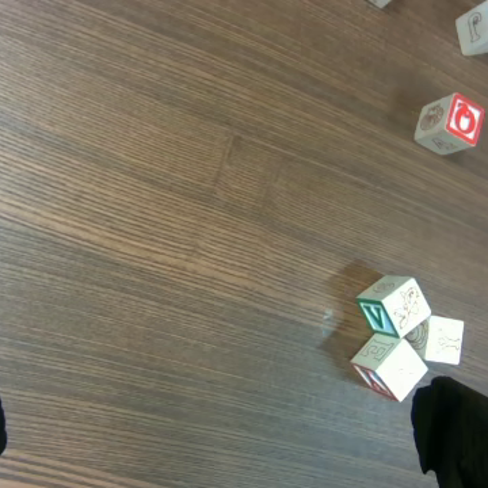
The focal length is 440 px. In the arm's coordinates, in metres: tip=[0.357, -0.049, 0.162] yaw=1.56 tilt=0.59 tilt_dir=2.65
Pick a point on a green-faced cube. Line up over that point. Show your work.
Green-faced cube: at (393, 304)
Where the gripper would land: (124, 318)
Gap right in the image: about 0.167 m
Gap up in the image: about 0.008 m
Image right, in the arm's axes = (cos(yaw), sin(yaw)) = (cos(1.56), sin(1.56)) = (0.011, 1.000)
Image up, in the arm's axes = (-sin(yaw), cos(yaw)) = (-1.000, 0.011)
Move = gap right * image right + gap up * image up = 0.167 * (0.011, 1.000) + 0.008 * (-1.000, 0.011) = (-0.006, 0.167) m
New position = tip + move = (0.357, -0.049) + (-0.006, 0.167) = (0.351, 0.118) m
Length of the move = sqrt((-0.006)^2 + 0.167^2) = 0.167 m
Lined up before the move (within 0.02 m)? 0.167 >= 0.02, so no
